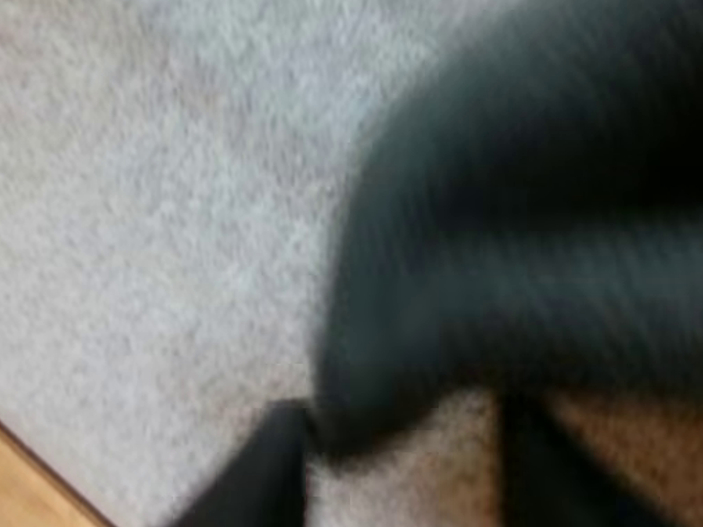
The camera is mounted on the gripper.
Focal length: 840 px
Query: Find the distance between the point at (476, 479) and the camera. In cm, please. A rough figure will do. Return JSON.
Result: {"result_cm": 19}
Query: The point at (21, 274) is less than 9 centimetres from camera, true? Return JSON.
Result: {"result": false}
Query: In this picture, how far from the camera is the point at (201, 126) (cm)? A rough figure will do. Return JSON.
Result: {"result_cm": 21}
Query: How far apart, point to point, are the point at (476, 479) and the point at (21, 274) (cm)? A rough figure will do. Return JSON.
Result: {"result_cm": 13}
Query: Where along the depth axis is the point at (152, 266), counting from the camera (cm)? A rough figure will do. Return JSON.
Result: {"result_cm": 21}
